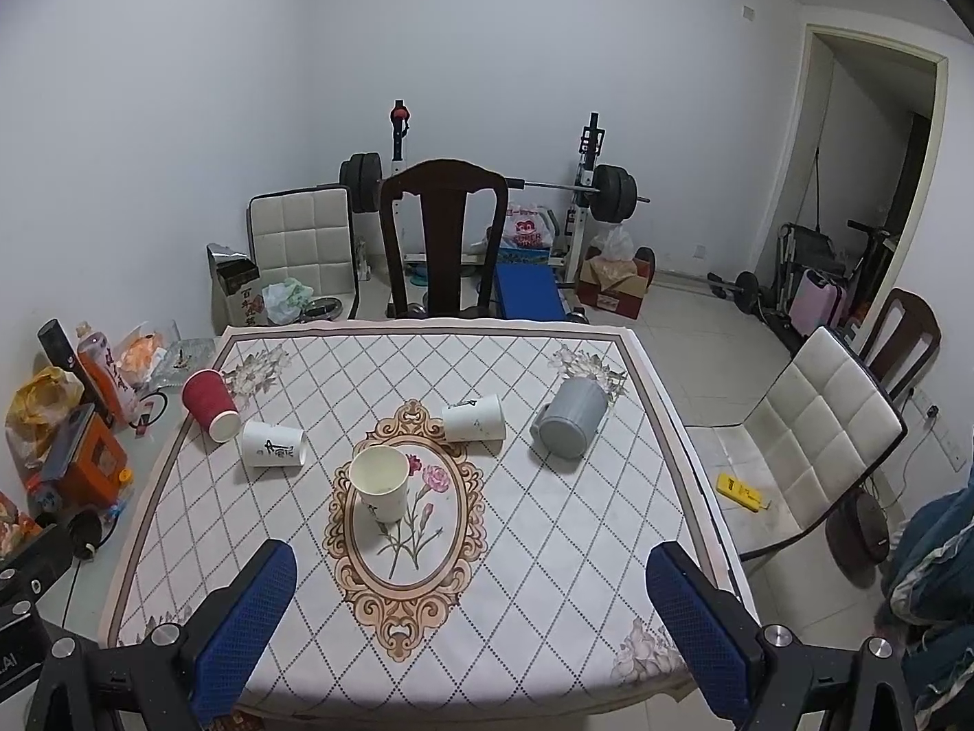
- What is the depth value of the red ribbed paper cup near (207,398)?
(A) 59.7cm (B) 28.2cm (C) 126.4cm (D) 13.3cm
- A
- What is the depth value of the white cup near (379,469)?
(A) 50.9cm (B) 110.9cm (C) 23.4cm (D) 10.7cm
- A
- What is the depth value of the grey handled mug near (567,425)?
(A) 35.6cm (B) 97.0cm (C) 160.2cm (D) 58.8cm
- D
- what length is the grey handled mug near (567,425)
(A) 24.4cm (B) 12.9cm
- B
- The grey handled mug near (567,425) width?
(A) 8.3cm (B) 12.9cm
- A
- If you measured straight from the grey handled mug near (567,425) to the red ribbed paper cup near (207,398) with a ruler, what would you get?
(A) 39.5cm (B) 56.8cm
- B
